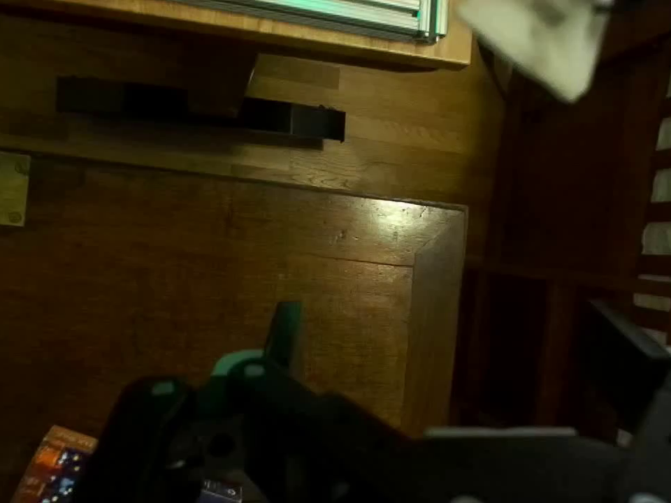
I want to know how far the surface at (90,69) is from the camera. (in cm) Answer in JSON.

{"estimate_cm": 122.5}

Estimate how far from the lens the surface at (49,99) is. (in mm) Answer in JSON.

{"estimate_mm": 1209}

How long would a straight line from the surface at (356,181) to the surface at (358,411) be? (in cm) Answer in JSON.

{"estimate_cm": 131.3}

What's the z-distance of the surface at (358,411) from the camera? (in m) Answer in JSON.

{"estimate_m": 0.094}

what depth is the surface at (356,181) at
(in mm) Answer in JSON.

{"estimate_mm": 1387}

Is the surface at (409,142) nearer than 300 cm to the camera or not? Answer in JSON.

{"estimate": true}

